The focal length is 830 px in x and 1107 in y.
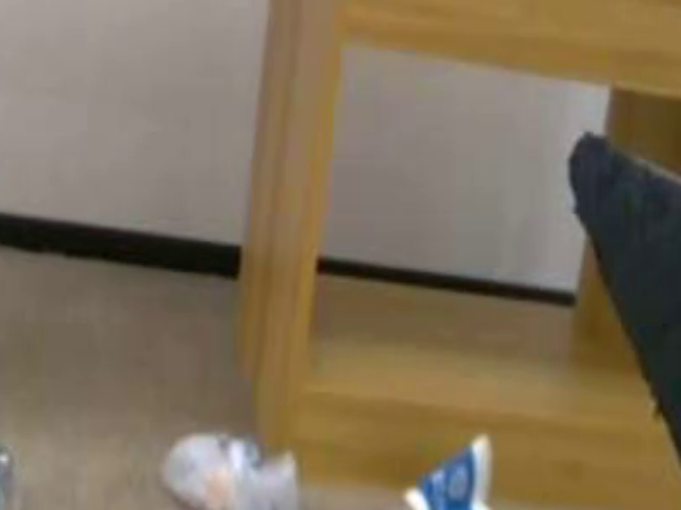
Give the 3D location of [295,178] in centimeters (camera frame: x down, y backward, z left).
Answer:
(-6.8, -99.0, 5.9)

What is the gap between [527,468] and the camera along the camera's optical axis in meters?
1.04

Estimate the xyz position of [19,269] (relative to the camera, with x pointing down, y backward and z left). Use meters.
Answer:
(0.022, -1.327, 0.546)

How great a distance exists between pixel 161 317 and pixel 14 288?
0.24 m

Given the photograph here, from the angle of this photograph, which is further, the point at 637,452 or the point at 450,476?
the point at 637,452

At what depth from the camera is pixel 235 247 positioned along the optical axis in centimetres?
152.3

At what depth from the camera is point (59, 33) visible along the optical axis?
1.39 metres

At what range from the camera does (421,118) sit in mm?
1577

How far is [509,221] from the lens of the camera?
1653mm

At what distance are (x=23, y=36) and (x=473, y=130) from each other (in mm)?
841

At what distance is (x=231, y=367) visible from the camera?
1196 mm

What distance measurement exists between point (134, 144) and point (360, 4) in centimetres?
68.5

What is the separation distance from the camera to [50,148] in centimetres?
141.3

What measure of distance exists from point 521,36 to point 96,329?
67.0 cm

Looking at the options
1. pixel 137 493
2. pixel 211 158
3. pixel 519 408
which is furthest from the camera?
pixel 211 158

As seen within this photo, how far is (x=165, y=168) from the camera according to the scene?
4.833ft

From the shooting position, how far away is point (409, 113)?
1.57 m

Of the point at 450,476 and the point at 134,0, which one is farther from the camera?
the point at 134,0

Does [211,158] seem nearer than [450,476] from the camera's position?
No

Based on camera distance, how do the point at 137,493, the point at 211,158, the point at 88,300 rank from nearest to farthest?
the point at 137,493 < the point at 88,300 < the point at 211,158

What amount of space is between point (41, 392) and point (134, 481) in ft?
0.65

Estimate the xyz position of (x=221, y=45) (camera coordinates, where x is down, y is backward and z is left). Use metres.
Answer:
(-0.285, -1.467, 0.219)

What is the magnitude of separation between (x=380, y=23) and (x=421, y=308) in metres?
0.46
